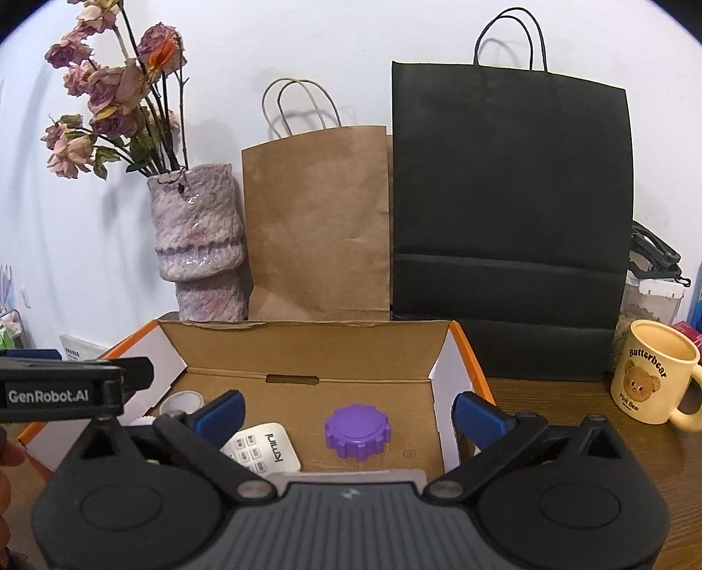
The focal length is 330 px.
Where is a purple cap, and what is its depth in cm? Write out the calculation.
Location: (356, 430)
Edge pixels: (324, 432), (390, 432)
Size in pixels = 390 − 324 = 66 px
Real size ≈ 5.2 cm
Depth = focal length × real size ÷ size in pixels = 330 × 5.2 ÷ 66 = 26.0 cm
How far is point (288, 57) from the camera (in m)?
0.347
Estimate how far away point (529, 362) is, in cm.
30.9
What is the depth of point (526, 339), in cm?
30.3
